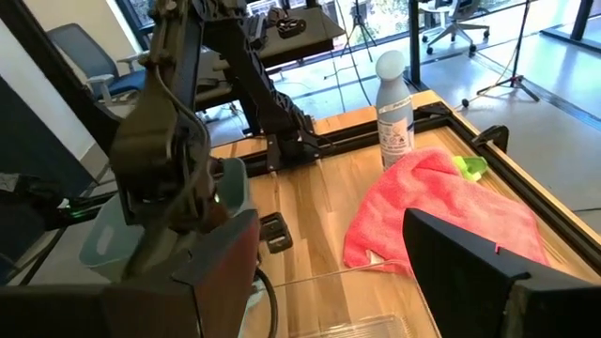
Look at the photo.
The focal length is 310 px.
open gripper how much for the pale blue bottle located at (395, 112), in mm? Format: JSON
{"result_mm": 55}
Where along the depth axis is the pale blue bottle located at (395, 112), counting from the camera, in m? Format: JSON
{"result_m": 0.487}
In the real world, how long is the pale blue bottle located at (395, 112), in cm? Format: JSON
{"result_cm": 17.8}
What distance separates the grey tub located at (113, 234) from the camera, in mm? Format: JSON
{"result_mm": 527}
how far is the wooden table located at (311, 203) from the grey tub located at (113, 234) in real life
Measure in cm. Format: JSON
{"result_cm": 36.1}
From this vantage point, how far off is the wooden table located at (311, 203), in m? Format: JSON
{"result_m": 0.613}
